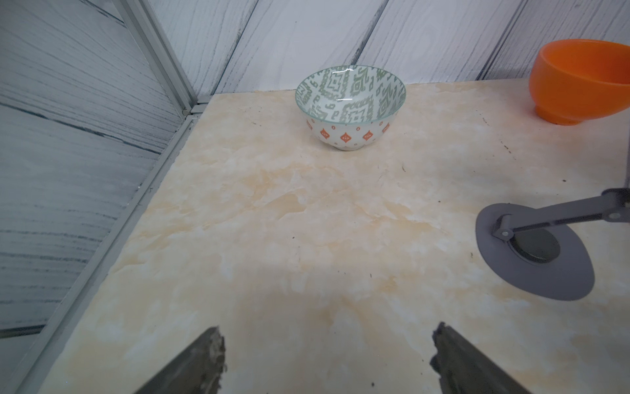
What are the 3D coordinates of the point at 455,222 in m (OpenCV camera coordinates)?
(0.123, 0.012, 0.205)

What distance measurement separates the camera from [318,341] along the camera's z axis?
0.157 meters

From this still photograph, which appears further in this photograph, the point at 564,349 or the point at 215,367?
the point at 564,349

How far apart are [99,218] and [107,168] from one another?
6.7 cm

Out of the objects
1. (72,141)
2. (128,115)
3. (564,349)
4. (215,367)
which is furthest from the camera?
(128,115)

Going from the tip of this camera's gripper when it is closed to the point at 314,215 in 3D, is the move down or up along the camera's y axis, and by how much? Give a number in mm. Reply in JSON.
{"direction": "up", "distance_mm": 44}

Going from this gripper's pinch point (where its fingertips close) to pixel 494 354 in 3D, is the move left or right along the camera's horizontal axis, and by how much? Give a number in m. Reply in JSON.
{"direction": "right", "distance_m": 0.113}

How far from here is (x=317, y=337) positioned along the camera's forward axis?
158 mm

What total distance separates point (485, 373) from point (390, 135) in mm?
257

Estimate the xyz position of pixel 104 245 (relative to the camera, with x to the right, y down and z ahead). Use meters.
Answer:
(-0.225, 0.035, 0.227)

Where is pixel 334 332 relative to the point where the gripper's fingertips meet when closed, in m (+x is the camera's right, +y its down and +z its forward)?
(0.008, 0.032, 0.064)

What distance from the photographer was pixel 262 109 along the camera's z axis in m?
0.343

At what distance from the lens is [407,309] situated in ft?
0.541

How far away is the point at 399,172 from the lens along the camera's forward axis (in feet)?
0.800

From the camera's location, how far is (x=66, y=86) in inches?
9.71

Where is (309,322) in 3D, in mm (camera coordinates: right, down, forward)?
(-10, 79, 164)

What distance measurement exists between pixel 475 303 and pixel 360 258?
0.291ft

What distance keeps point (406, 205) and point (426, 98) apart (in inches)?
7.88

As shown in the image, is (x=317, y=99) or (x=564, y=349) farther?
(x=317, y=99)

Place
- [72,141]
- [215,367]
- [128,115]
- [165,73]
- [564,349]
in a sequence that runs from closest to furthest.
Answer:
[215,367] < [564,349] < [72,141] < [128,115] < [165,73]

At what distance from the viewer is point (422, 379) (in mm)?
141

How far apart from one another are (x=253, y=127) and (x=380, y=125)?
0.181 m

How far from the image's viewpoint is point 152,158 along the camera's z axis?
323 millimetres

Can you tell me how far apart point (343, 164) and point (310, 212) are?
0.072 metres

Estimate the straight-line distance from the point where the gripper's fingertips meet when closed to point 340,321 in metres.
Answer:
0.074

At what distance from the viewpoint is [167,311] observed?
0.575 ft
